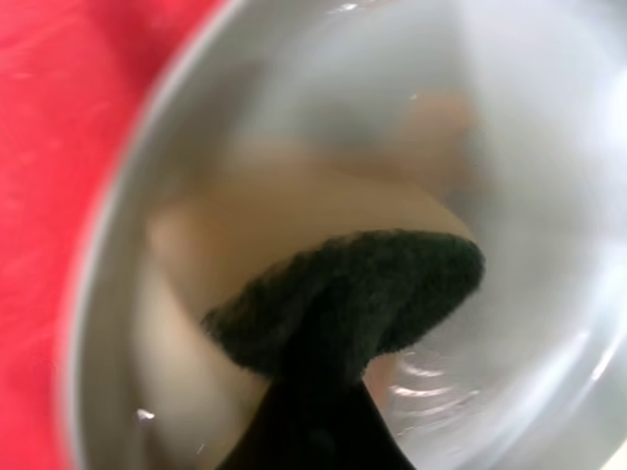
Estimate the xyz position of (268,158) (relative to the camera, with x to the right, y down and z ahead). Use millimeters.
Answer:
(-9, -15, 83)

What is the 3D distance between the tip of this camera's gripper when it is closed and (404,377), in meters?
0.03

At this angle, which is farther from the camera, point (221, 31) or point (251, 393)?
point (251, 393)

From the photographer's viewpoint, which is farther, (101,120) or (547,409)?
(547,409)

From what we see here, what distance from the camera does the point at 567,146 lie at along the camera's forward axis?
0.11 meters

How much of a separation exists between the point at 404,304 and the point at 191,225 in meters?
0.04

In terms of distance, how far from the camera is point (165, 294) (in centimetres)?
8.5

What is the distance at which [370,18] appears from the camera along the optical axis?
0.08 metres

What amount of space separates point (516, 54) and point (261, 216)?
6.7cm

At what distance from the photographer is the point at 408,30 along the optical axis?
83 millimetres

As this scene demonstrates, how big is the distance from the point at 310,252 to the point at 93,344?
4.5cm

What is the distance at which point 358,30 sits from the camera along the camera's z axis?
81 mm

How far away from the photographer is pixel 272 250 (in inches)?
3.22

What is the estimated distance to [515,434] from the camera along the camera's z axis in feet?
0.43

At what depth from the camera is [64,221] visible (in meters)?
0.07

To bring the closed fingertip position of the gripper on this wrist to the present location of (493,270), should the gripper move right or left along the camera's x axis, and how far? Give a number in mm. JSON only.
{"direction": "right", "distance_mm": 48}

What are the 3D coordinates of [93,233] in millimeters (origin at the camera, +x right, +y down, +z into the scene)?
(-39, 0, 76)

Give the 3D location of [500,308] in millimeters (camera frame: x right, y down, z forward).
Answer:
(53, 21, 118)

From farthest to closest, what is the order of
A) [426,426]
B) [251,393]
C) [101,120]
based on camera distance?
[426,426] → [251,393] → [101,120]

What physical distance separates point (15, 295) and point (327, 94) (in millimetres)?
67

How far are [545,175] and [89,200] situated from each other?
0.11 metres

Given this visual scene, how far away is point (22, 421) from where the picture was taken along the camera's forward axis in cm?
8.1

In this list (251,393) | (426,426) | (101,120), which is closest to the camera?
(101,120)

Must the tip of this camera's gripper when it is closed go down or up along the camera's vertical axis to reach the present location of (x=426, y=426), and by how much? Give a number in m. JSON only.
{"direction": "down", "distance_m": 0.021}

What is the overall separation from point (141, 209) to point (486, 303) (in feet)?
0.30

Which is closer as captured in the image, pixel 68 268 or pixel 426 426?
pixel 68 268

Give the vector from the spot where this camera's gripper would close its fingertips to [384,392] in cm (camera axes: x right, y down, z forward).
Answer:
(1.9, 0.8, 1.8)
